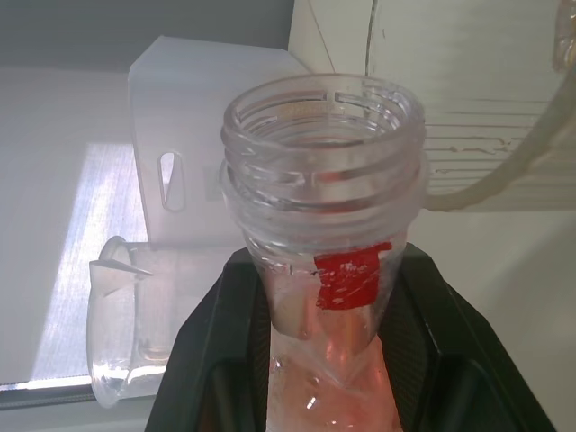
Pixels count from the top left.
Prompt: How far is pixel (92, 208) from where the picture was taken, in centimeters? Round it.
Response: 74 cm.

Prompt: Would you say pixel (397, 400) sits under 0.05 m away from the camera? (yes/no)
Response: No.

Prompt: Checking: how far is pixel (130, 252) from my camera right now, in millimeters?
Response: 410 mm.

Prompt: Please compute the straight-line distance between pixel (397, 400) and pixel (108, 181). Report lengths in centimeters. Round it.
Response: 78 cm.

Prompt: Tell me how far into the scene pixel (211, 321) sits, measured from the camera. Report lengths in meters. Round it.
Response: 0.06 m.

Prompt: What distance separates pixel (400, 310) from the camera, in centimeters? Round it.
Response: 7 cm.

